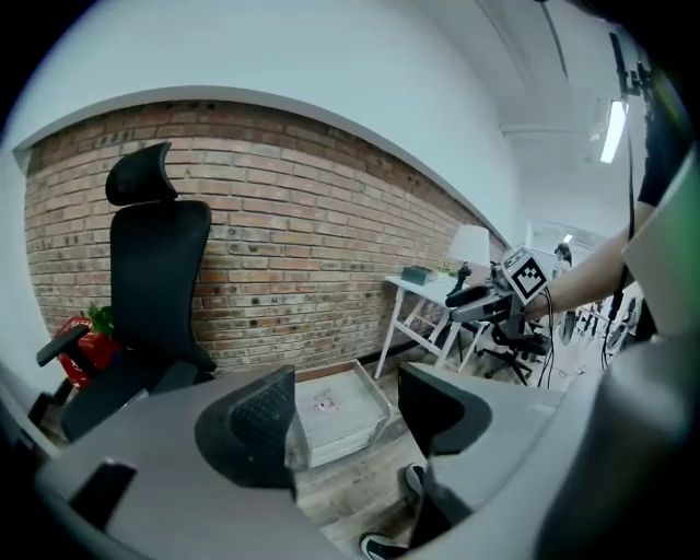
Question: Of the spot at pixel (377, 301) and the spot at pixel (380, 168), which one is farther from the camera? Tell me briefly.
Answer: The spot at pixel (377, 301) is further away.

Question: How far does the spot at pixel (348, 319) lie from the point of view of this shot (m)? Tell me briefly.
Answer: About 1.025 meters.

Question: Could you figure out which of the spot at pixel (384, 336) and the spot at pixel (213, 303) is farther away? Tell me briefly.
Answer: The spot at pixel (384, 336) is more distant.

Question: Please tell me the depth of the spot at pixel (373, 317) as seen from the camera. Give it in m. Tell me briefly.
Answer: Its depth is about 1.138 meters.

